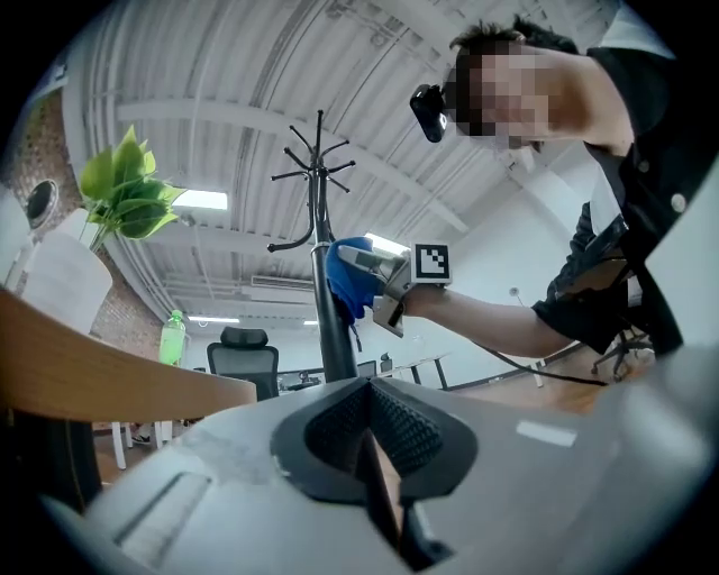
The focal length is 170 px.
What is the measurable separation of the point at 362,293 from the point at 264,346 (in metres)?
1.242

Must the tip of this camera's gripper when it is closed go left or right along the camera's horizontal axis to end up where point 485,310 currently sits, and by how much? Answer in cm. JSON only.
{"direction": "right", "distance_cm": 19.1}

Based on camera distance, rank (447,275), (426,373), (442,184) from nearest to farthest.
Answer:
1. (447,275)
2. (442,184)
3. (426,373)

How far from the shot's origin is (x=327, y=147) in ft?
4.423

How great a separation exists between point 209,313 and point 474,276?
576.7cm

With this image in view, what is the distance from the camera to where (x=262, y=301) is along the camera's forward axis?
11.104 feet

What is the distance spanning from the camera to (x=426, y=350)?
3022 millimetres

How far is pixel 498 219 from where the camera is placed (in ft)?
7.010

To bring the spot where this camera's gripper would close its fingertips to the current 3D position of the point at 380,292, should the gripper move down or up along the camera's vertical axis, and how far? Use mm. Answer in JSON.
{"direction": "up", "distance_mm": 56}

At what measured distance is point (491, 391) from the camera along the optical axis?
1.702 m

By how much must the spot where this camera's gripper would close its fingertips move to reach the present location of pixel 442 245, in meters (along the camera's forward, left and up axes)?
(0.130, -0.109, 0.127)

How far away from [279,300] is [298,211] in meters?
2.027

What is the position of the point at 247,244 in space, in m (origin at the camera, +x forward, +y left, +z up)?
(2.157, 1.703, 0.727)

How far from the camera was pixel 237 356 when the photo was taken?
3.311ft

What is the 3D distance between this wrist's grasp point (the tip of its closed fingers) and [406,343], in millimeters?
3537

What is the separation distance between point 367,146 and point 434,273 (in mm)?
2113

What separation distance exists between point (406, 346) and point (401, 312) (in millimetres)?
3393

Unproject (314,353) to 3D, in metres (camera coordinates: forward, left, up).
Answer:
(4.556, 1.418, -1.674)

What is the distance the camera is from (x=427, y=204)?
2137 mm

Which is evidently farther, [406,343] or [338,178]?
[406,343]

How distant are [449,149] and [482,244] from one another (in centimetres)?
148.4

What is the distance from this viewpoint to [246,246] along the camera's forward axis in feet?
7.034

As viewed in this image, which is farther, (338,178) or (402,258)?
(338,178)

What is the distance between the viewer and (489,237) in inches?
89.10

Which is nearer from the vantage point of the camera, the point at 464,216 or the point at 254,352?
the point at 254,352

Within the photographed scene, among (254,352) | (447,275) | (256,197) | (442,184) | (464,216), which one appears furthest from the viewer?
(464,216)

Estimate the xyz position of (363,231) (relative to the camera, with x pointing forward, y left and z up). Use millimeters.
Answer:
(2700, 16, 1018)
